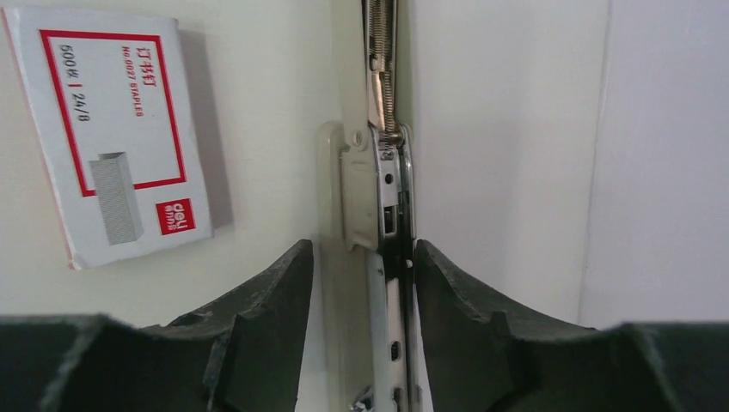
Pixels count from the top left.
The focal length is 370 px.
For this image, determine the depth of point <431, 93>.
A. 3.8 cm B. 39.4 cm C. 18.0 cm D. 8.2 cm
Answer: C.
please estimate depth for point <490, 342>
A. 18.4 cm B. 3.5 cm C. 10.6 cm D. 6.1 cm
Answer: D.
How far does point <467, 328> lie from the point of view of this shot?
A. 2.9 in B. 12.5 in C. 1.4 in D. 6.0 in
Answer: A.
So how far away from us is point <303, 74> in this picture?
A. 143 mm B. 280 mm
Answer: A.
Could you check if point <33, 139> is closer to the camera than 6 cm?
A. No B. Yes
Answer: A.
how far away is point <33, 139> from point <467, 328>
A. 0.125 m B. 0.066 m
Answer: A.
